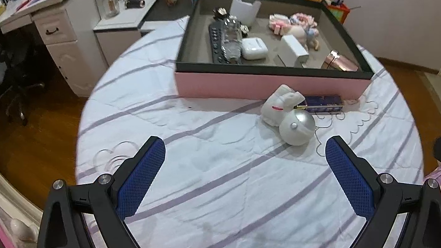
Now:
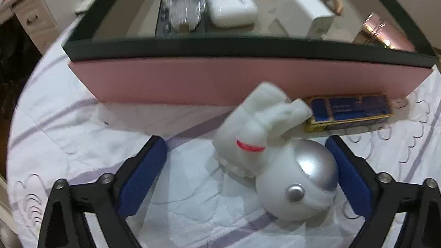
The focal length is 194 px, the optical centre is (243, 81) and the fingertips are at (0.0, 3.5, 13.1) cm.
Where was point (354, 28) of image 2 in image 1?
[323, 58]
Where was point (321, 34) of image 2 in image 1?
[302, 64]
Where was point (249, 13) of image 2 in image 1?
[263, 52]
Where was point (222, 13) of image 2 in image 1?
[249, 52]
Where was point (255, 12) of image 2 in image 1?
[266, 51]
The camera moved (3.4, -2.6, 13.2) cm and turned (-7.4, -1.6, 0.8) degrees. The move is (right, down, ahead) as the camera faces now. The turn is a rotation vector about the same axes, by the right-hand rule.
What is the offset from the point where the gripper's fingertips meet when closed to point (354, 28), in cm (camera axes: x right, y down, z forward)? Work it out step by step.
In image 1: (323, 58)
Lens distortion: too large to triangulate
Estimated depth ≈ 19.1 cm
Right of the camera ≈ 12.8 cm
Down from the camera ≈ -6.2 cm
Offset = (right, down, depth) - fingertips = (12.8, -6.2, 19.1) - (0.0, 3.5, 13.1) = (12.8, -9.7, 6.0) cm
Would closing now pinch that exact spot? no
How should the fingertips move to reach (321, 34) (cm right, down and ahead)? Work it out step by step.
In image 1: (302, 64)
Lens distortion: too large to triangulate
Estimated depth ≈ 14.2 cm
Right of the camera ≈ 6.1 cm
Down from the camera ≈ -3.7 cm
Offset = (right, down, depth) - fingertips = (6.1, -3.7, 14.2) - (0.0, 3.5, 13.1) = (6.1, -7.2, 1.1) cm
Would closing now pinch that exact spot? no
